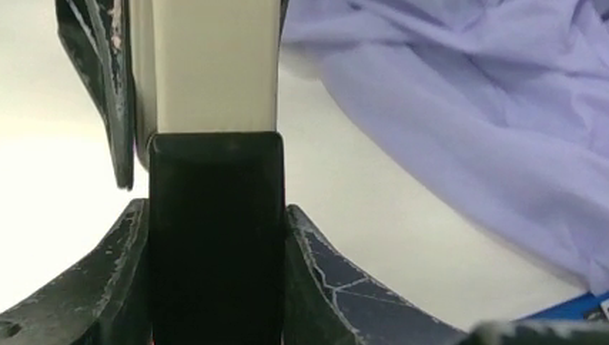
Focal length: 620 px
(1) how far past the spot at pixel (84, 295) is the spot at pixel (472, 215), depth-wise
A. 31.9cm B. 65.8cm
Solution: A
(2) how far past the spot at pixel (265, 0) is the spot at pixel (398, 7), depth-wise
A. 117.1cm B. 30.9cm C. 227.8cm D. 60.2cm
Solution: B
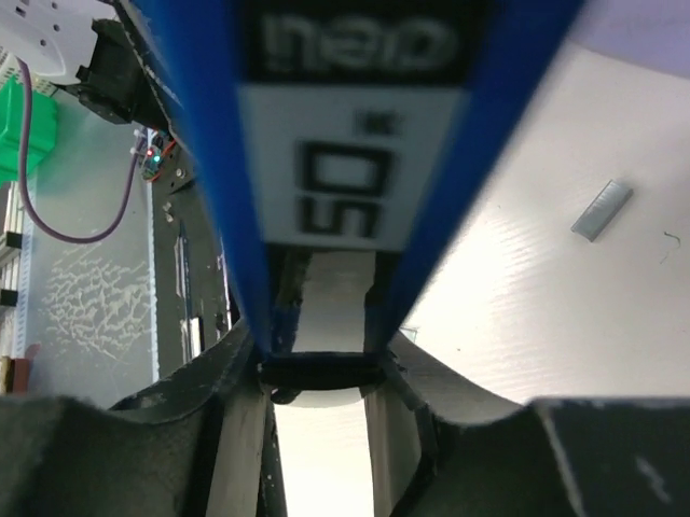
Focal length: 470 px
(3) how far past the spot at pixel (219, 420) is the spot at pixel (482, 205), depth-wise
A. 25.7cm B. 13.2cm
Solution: A
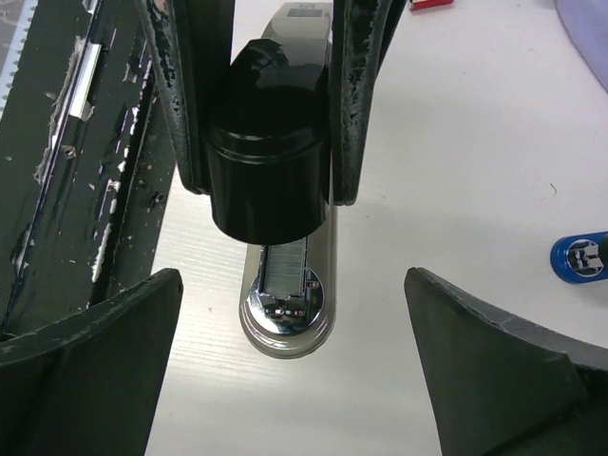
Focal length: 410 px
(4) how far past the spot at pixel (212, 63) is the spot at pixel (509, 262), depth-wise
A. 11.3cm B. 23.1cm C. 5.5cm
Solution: B
